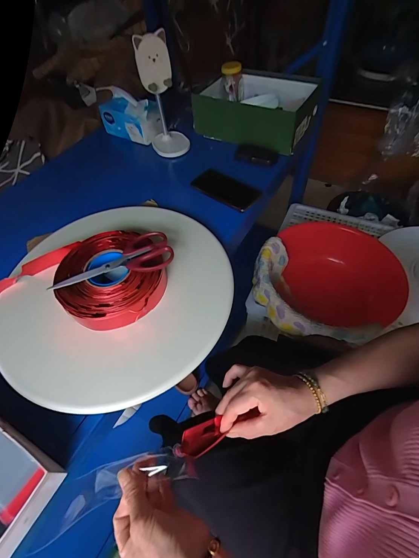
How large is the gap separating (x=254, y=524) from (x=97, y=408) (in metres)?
0.27

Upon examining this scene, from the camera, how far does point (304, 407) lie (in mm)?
323

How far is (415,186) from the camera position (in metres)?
1.06

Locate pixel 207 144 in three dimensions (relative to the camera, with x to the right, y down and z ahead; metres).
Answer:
(-0.006, -0.381, 0.790)

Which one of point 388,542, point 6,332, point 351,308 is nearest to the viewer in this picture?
point 388,542

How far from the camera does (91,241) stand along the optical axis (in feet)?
1.67

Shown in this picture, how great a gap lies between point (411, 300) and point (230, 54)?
1497mm

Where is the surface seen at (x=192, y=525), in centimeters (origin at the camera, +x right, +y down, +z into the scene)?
(-1.6, 23.9, 27.1)

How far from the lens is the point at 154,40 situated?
630mm

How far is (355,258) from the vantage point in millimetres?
735

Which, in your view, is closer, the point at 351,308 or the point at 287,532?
the point at 287,532

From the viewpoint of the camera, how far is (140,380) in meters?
0.41

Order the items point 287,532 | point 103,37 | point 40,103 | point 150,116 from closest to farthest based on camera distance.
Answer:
point 287,532, point 150,116, point 40,103, point 103,37

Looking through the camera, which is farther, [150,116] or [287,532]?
[150,116]

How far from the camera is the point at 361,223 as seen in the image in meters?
0.89

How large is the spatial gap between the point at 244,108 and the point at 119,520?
804mm

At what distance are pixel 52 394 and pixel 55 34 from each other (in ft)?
4.84

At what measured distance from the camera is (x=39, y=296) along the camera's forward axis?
0.50 meters

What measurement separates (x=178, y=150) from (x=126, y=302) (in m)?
0.56

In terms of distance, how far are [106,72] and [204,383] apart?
3.903 feet

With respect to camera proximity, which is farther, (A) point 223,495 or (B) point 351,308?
(B) point 351,308

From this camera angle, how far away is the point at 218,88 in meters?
0.89

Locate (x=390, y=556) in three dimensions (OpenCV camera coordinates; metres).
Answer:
(0.123, 0.189, 0.190)
